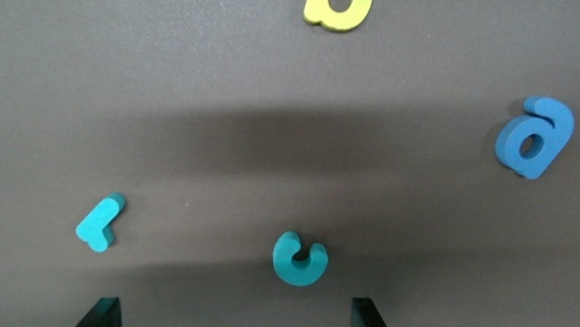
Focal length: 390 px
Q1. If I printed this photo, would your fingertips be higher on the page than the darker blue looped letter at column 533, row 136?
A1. No.

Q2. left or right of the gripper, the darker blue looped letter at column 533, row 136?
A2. Right.

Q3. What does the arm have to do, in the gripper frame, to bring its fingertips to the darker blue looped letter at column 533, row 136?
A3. Right 0.131 m, up 0.071 m, forward 0.014 m.

